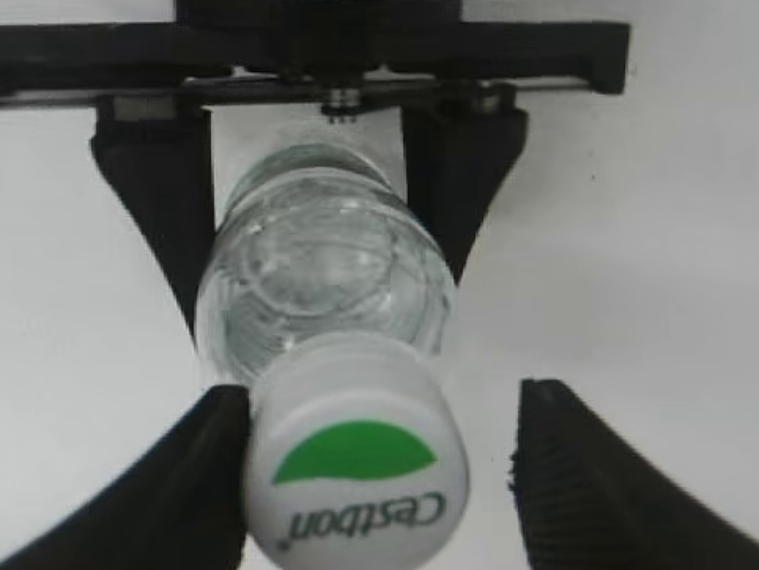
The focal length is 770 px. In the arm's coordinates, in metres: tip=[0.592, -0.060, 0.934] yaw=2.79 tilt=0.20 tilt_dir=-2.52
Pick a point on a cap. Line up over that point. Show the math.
Cap: at (351, 457)
Spot straight below the gripper: (386, 443)
Error right in the picture ≈ -0.006 m
Error up in the picture ≈ 0.004 m
Picture right, in the arm's axes = (cos(yaw), sin(yaw)) = (cos(2.79), sin(2.79)) = (-0.939, 0.344)
Picture up, in the arm's axes = (-sin(yaw), cos(yaw)) = (-0.344, -0.939)
Move = error right · picture right + error up · picture up = -0.006 · (-0.939, 0.344) + 0.004 · (-0.344, -0.939) = (0.004, -0.006) m
Goal = tip + move = (0.592, -0.060) + (0.004, -0.006) = (0.596, -0.066) m
Distance to move = √(0.004² + (-0.006)²) = 0.007 m
Lined up already (within 0.02 m)? 0.007 < 0.02, so yes
